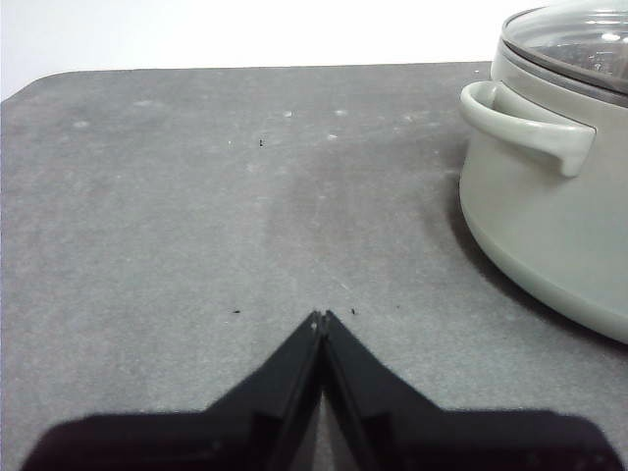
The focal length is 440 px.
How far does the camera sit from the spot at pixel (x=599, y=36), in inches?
12.6

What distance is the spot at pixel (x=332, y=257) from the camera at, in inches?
12.5

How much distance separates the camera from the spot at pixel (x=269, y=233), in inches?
13.4

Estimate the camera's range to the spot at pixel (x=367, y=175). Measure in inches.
16.3

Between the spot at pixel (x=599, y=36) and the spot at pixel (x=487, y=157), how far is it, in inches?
5.8

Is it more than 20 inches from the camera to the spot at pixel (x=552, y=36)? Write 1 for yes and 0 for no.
0

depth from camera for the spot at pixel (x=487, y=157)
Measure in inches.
10.6

